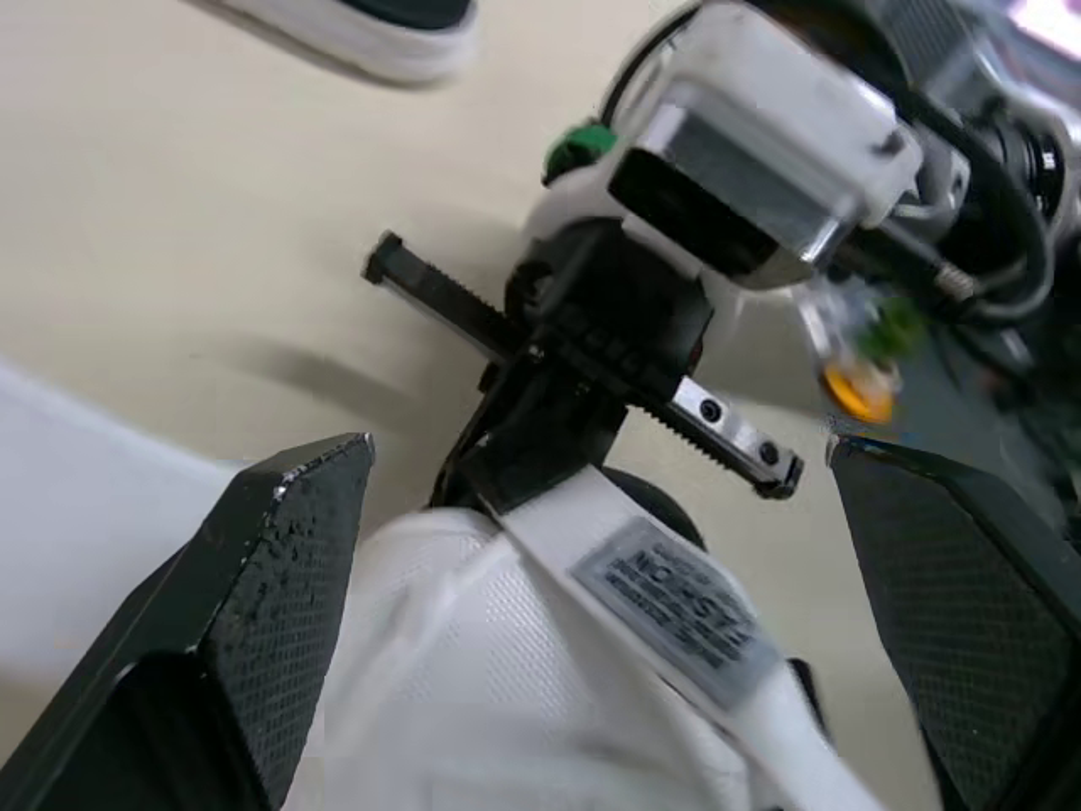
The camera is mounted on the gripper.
Compute the real length of the grey label. (Unit: cm) Tell me briefly.

It's about 3.4 cm long.

depth of the grey label
(Unit: cm) Tell me briefly.

Around 11.4 cm.

